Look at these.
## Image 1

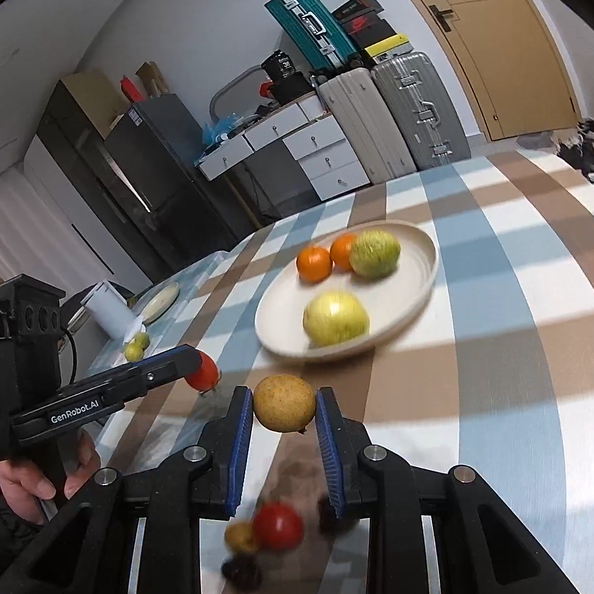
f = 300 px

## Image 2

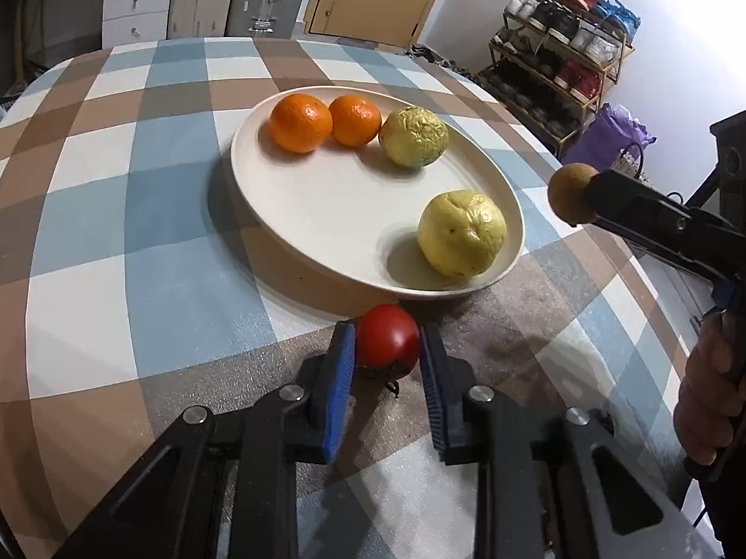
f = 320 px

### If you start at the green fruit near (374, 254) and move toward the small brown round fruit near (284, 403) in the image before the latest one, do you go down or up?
Down

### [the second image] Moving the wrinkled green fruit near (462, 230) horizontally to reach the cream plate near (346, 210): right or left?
Left

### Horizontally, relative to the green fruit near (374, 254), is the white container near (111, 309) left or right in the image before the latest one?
Left

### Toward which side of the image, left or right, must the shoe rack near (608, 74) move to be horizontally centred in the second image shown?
Left

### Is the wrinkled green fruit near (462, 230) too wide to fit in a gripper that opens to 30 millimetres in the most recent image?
Yes

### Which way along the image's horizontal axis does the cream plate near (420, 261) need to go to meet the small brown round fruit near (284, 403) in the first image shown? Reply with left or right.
Left

